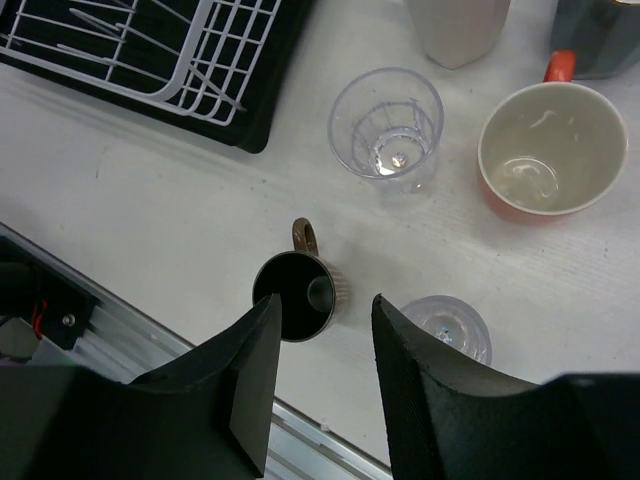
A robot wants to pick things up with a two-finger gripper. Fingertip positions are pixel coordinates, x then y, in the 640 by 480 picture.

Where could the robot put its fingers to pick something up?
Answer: [[403, 131], [468, 99]]

